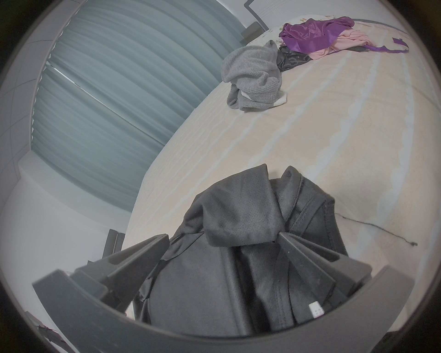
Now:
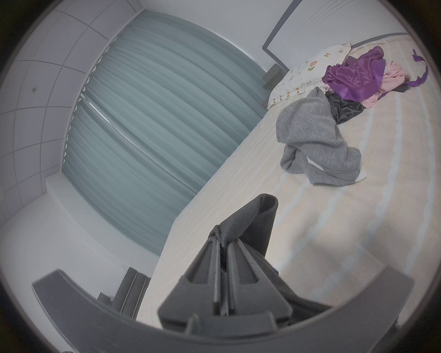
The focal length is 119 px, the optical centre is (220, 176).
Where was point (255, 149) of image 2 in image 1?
[216, 97]
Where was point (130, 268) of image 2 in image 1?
[111, 230]
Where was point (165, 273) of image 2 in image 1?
[136, 217]
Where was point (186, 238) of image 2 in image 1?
[152, 182]
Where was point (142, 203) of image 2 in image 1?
[113, 162]
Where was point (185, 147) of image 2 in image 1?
[153, 100]
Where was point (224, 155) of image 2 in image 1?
[192, 107]
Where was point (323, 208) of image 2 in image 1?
[245, 127]
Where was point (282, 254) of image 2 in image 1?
[211, 163]
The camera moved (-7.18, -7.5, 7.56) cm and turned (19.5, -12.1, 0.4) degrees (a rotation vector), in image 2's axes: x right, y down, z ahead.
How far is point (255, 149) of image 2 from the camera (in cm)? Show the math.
Match in image 1: (216, 97)
Lens distortion: too large to triangulate
Estimated depth ≈ 61.0 cm
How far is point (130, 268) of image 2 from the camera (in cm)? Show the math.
Match in image 1: (111, 230)
Lens distortion: too large to triangulate
Estimated depth ≈ 135.0 cm
